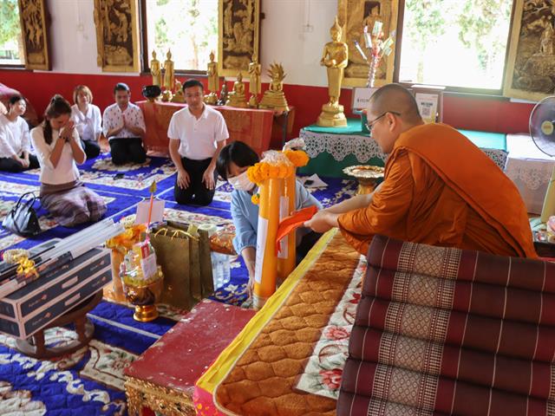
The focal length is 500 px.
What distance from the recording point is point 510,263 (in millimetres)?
1241

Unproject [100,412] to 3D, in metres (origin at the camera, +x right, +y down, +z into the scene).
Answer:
(-0.71, 0.82, 2.01)

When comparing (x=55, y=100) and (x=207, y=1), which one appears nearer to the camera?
(x=55, y=100)

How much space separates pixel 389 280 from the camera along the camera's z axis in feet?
4.32

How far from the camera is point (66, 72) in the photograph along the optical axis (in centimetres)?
793

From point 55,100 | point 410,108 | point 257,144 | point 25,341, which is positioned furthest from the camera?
point 257,144

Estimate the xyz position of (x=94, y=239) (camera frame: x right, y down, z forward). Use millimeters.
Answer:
(-979, 169, 2688)

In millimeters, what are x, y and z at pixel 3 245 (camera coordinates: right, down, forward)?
(-1995, 275, 3670)

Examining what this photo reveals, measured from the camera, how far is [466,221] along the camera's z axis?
5.51 ft

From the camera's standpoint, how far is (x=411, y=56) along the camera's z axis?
6109 mm

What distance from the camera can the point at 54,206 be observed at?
159 inches

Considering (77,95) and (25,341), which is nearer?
(25,341)

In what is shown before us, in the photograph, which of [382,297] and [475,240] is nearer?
[382,297]

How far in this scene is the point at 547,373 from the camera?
3.91 ft

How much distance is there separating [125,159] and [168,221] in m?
3.44

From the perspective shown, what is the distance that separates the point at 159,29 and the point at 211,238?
5253 mm

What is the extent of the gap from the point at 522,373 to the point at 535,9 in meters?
5.02

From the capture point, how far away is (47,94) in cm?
816

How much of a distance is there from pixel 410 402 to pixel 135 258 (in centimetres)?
169

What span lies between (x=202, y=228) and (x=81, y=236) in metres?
0.65

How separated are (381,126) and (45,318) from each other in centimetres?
169

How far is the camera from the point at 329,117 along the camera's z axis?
581cm

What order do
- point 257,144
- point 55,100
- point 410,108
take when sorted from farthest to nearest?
1. point 257,144
2. point 55,100
3. point 410,108
